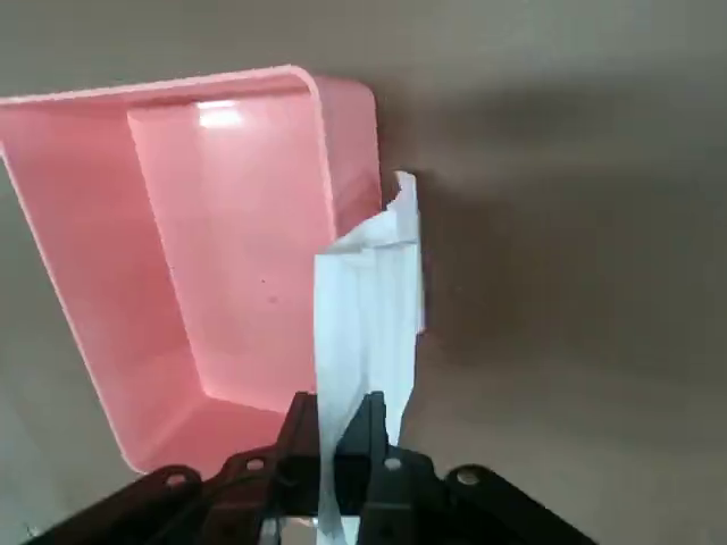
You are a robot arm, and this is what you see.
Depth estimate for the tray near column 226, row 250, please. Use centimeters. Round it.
Around 39 cm
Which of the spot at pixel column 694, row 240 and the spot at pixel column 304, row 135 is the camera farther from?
The spot at pixel column 304, row 135
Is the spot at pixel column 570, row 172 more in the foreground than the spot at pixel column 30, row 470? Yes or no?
Yes
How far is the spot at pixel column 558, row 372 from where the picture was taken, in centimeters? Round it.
Around 33 cm
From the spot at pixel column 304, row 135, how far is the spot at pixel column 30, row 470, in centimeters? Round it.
Around 79 cm
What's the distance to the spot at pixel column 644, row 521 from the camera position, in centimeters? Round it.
Around 35 cm
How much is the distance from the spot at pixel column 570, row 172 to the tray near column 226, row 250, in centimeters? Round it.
Around 28 cm
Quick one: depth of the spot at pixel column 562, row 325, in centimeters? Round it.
Around 31 cm
